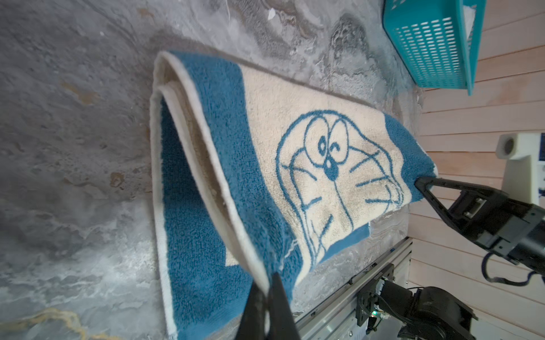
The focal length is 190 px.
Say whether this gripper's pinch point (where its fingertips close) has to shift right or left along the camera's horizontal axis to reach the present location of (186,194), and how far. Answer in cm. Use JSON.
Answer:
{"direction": "left", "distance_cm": 6.0}

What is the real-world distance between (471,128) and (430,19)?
1.451ft

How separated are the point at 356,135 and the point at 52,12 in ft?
0.91

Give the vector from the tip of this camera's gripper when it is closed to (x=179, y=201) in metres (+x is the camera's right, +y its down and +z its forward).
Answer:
(-0.065, -0.032, 0.048)

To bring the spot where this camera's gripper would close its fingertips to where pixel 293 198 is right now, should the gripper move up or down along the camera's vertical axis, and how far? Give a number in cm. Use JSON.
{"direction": "up", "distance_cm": 3.2}

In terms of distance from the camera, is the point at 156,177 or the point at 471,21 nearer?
the point at 156,177

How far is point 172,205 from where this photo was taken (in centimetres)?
14.0

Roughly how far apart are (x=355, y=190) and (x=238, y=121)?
168 millimetres

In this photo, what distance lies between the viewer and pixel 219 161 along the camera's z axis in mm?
112

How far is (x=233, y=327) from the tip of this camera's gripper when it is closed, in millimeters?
137

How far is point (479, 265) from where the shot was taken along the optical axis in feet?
1.80

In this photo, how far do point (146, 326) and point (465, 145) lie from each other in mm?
823

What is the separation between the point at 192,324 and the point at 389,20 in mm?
487

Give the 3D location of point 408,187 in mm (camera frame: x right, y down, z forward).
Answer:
(209, 17, 281)

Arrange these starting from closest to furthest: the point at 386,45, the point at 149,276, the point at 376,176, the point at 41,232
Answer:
the point at 41,232 → the point at 149,276 → the point at 376,176 → the point at 386,45

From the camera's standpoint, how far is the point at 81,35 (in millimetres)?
104

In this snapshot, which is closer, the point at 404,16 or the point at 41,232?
the point at 41,232

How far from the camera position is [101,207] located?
0.12 metres

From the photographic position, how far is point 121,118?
0.390 ft

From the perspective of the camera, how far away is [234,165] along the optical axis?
12.1cm

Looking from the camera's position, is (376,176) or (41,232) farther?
(376,176)

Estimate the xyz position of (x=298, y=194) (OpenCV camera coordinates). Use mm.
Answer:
(29, 17, 175)

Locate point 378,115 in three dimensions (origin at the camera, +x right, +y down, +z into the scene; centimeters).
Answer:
(17.0, -8.5, 29.0)

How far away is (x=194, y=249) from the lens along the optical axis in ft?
0.50

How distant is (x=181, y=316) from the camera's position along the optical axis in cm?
14.9

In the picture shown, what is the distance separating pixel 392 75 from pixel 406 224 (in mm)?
431

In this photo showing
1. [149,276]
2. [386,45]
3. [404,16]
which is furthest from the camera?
[386,45]
